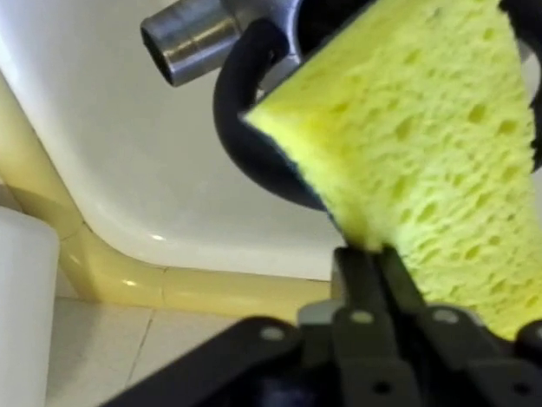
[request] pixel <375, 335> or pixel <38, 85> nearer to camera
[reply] pixel <375, 335>
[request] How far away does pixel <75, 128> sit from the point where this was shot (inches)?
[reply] 13.9
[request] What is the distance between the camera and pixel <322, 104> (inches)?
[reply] 5.5
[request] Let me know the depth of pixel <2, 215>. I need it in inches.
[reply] 12.8
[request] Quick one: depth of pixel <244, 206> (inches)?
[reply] 15.4
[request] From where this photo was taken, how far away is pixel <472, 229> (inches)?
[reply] 6.7
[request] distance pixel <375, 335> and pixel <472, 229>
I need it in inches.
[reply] 2.5
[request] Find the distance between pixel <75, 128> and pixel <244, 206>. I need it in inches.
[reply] 4.3
